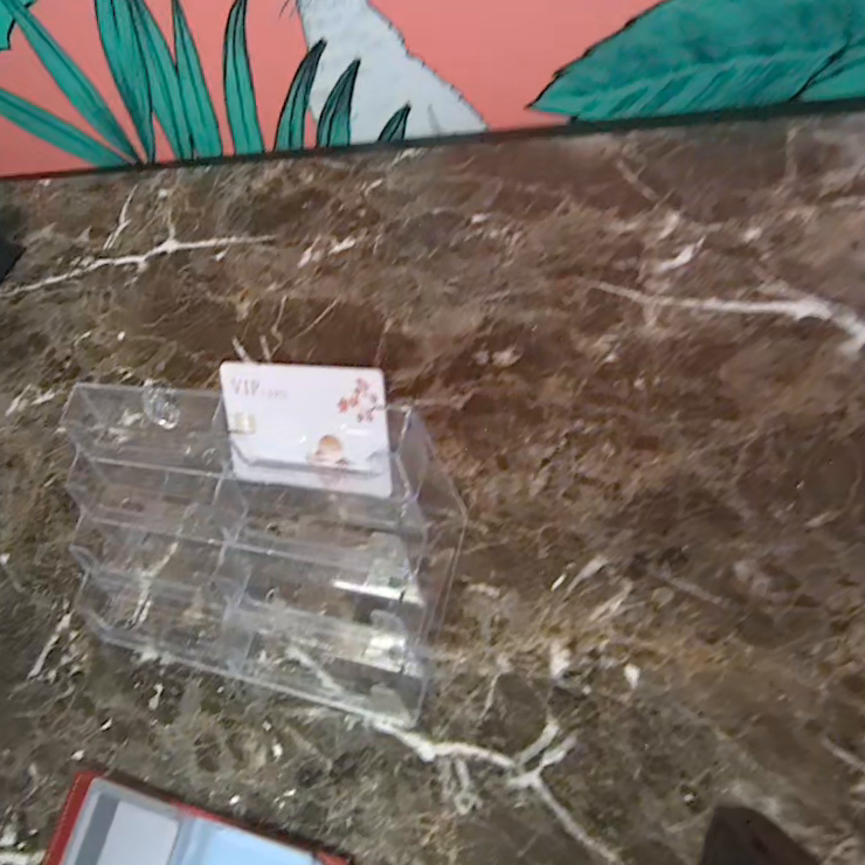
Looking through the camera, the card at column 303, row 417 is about 36.2 centimeters away.
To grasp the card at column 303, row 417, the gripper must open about 5.5 centimeters.
